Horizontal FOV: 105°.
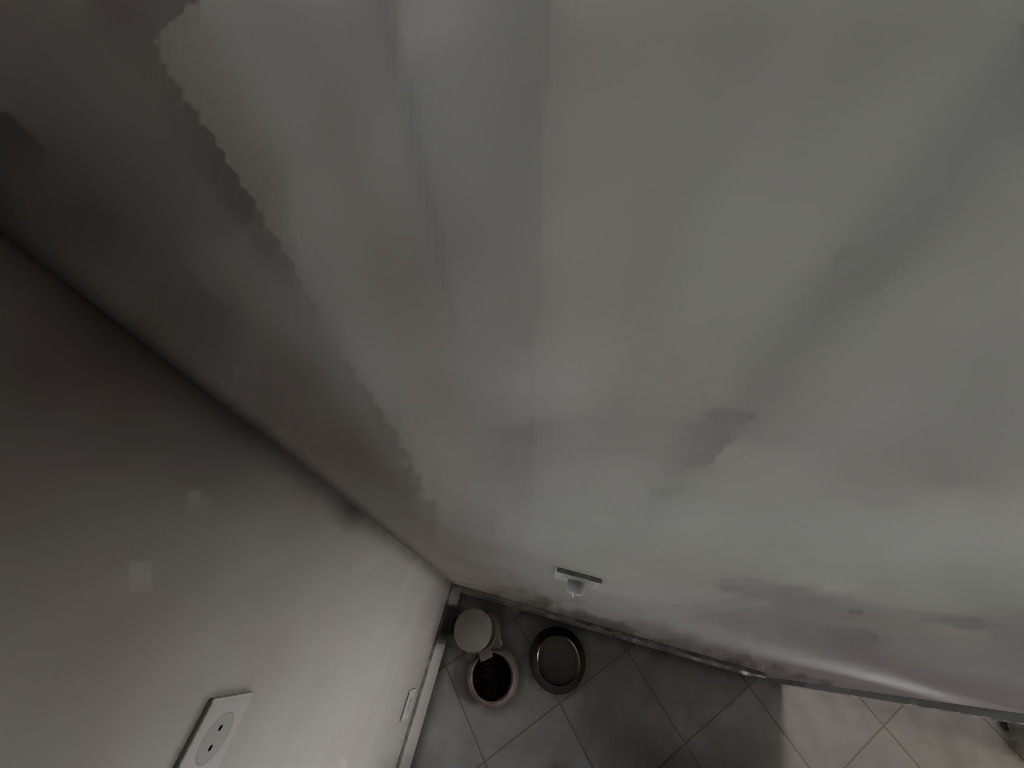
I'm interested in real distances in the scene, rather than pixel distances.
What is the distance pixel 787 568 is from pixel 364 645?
877mm

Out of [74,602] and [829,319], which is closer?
[829,319]

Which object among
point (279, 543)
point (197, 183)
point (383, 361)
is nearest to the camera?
point (197, 183)

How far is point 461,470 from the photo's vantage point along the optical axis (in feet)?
1.29

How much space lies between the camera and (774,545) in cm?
34.7

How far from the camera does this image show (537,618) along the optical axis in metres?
1.73

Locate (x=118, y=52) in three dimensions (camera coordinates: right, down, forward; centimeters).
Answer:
(-12.8, -10.8, 12.8)

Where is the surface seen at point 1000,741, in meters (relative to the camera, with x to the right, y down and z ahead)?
(1.813, 1.327, 1.463)

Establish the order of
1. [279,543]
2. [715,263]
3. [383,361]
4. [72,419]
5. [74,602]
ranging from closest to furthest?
1. [715,263]
2. [383,361]
3. [72,419]
4. [74,602]
5. [279,543]

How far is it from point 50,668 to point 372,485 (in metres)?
0.30

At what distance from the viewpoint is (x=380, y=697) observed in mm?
1052

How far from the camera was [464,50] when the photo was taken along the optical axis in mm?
104

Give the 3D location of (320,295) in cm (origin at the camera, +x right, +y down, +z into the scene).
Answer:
(-10.2, -4.7, 21.0)

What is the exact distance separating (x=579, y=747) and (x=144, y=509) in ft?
5.91

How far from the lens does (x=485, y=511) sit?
1.656ft

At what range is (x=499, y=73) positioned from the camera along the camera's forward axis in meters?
0.11

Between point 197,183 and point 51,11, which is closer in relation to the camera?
point 51,11

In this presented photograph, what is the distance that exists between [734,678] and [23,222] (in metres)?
2.21

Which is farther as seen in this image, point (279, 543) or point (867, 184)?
point (279, 543)

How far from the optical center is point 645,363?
0.622ft

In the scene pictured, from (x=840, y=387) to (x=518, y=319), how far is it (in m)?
0.14

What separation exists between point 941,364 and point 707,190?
118 millimetres

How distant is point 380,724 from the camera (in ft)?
3.59
